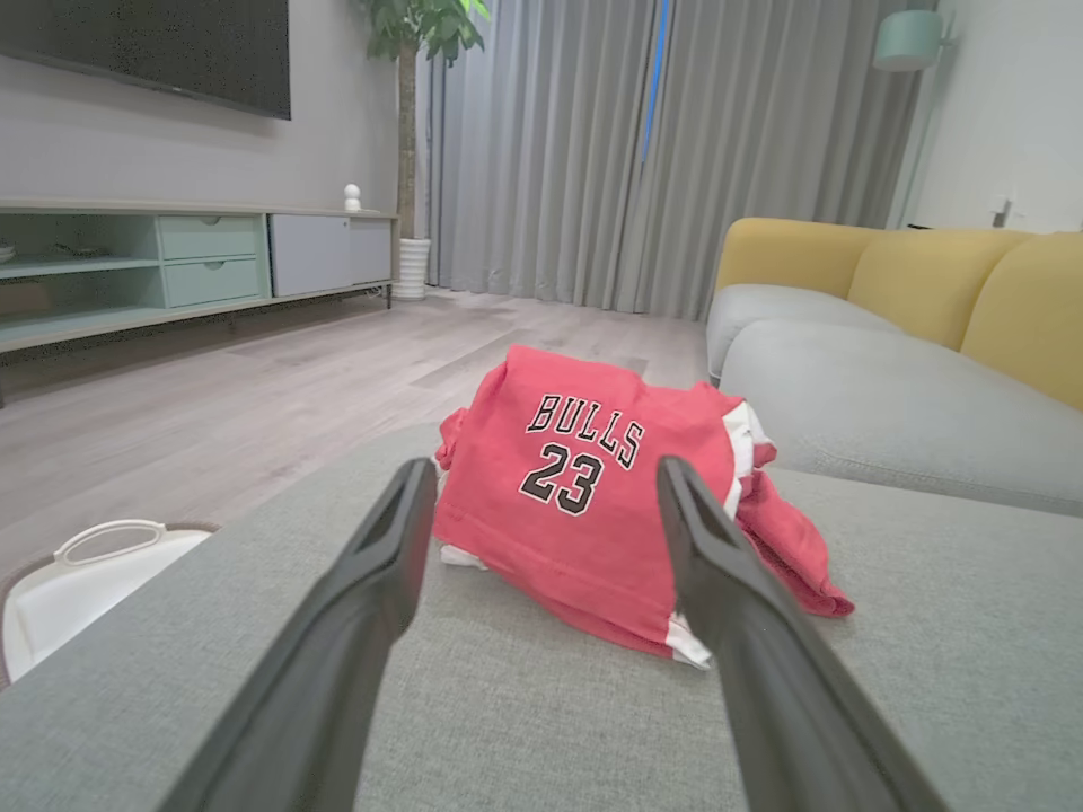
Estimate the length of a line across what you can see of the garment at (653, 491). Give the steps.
Physical span ~ 14.1 cm
Opposite edges: (615, 642), (680, 390)
Apparent span = sqrt((680 - 615)**2 + (642 - 390)**2) = 260 px
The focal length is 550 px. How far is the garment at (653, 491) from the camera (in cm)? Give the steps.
Distance from the camera = focal length * physical span / apparent span = 550 * 14.1 / 260 = 29.8 cm
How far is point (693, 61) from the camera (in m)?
3.173
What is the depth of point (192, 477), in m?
1.125
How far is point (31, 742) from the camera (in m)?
0.207
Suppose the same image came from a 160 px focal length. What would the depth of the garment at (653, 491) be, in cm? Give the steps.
Distance from the camera = focal length * physical span / apparent span = 160 * 14.1 / 260 = 8.7 cm
